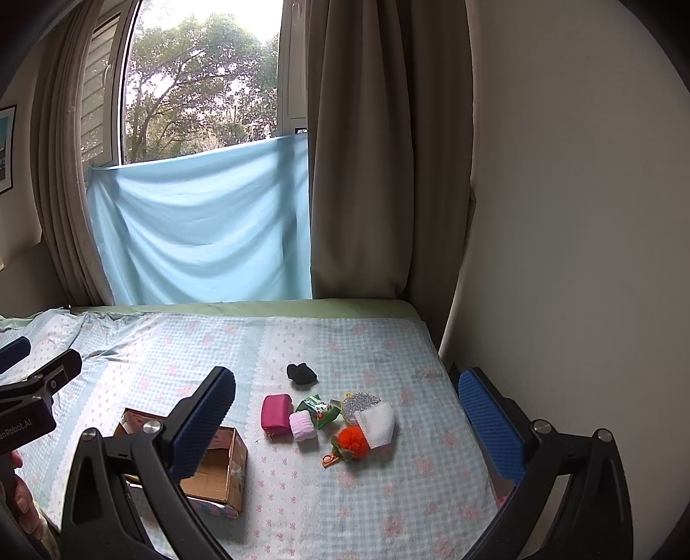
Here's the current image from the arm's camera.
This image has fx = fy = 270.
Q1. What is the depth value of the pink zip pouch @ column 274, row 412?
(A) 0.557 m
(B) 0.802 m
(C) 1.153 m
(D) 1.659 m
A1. (A)

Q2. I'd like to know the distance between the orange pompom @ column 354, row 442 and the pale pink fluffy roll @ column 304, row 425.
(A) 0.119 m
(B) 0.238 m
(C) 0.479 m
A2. (A)

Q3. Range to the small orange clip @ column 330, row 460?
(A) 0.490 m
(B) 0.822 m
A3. (A)

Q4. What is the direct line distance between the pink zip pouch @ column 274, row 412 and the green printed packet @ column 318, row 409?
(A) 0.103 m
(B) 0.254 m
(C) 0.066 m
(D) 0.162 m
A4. (A)

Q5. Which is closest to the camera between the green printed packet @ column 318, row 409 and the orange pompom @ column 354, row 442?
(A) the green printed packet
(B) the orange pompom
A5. (B)

